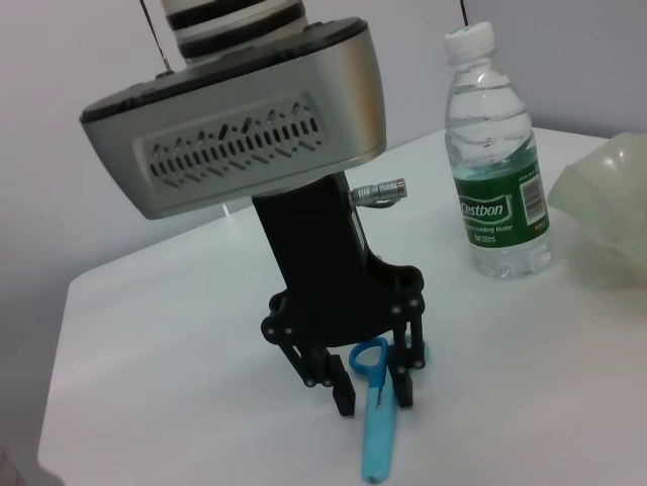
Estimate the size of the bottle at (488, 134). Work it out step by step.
Real size: about 17.7 cm
Edge pixels: (465, 27), (519, 275)
Size in the image = sqrt((519 - 465)^2 + (275 - 27)^2) = 254 px
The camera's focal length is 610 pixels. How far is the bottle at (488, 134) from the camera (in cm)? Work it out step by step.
Distance = focal length * real size / size in the image = 610 * 17.7 / 254 = 42.5 cm
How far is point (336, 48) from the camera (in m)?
0.205
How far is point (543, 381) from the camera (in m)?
0.345
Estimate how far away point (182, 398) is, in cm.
44.0
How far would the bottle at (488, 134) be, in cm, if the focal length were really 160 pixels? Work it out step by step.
Distance = focal length * real size / size in the image = 160 * 17.7 / 254 = 11.1 cm
